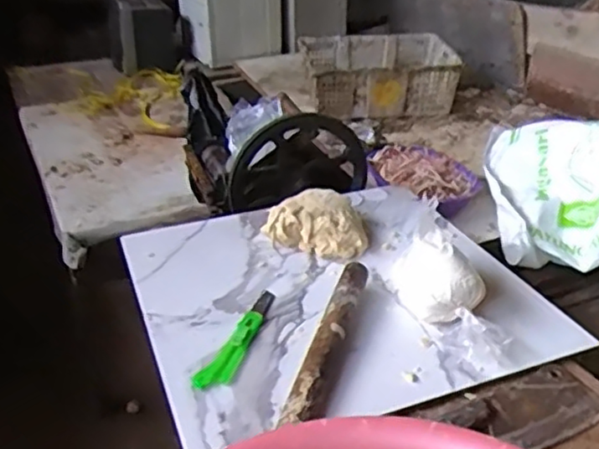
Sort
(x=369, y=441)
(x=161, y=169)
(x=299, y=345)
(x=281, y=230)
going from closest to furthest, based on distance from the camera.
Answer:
(x=369, y=441), (x=299, y=345), (x=281, y=230), (x=161, y=169)

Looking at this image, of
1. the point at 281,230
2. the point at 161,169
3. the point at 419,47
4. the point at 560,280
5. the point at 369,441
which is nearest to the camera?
the point at 369,441

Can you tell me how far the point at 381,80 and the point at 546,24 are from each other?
0.56m

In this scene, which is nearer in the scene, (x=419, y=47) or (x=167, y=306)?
(x=167, y=306)

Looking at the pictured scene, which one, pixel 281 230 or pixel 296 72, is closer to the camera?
pixel 281 230

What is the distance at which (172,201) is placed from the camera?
63.94 inches

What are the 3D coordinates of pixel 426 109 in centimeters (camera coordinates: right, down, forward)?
(39.4, -35.6, 201.3)

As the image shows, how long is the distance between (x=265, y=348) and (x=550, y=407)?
1.060 ft

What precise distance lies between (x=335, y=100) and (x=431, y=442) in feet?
5.06

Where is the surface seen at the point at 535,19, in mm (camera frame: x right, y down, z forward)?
(749, -650, 2057)

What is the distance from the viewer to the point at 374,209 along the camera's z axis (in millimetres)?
1094

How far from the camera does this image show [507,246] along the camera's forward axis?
131.6cm

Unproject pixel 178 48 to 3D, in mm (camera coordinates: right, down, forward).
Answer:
(-485, -705, 2628)

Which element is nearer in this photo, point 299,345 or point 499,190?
point 299,345

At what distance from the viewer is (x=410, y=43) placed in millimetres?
2190

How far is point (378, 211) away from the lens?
1087mm

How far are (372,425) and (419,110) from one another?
159.3cm

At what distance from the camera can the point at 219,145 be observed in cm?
128.6

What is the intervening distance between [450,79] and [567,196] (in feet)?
2.40

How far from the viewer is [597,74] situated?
1904 millimetres

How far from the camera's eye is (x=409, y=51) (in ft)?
7.28

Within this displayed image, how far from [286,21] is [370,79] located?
711 millimetres

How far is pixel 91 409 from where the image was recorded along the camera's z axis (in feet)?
5.69
